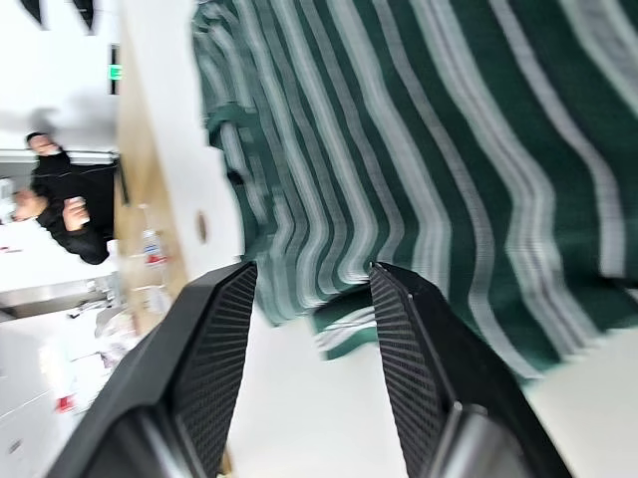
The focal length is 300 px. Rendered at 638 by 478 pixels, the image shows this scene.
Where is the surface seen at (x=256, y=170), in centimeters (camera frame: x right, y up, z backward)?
(-5.3, 6.9, -24.5)

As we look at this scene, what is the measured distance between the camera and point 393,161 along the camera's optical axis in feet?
0.445

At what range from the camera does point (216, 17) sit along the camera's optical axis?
0.843 feet

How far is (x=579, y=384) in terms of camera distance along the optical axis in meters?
0.097

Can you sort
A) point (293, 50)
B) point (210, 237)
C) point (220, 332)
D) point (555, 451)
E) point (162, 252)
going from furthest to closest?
1. point (162, 252)
2. point (210, 237)
3. point (293, 50)
4. point (220, 332)
5. point (555, 451)

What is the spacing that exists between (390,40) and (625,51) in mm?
82

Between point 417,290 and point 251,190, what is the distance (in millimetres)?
211

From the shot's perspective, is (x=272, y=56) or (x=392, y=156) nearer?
(x=392, y=156)

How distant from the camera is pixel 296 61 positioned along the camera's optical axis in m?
0.188

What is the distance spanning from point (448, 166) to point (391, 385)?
85 mm

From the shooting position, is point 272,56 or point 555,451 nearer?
point 555,451

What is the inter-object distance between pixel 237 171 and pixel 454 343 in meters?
0.246

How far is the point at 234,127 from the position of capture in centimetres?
26.1

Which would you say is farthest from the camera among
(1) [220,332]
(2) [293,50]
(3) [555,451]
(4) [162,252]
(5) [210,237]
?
(4) [162,252]

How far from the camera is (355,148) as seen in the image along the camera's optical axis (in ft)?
0.508

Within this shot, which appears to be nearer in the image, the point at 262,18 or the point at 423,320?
the point at 423,320

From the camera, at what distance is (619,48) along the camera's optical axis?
0.083 meters

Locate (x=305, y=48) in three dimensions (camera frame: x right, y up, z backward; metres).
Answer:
(-0.010, 0.122, -0.178)

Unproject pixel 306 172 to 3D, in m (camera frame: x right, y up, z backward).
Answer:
(-0.010, 0.054, -0.197)

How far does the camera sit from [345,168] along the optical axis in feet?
0.534

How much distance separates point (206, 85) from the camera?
0.291 metres

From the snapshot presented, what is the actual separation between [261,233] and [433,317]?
208 millimetres
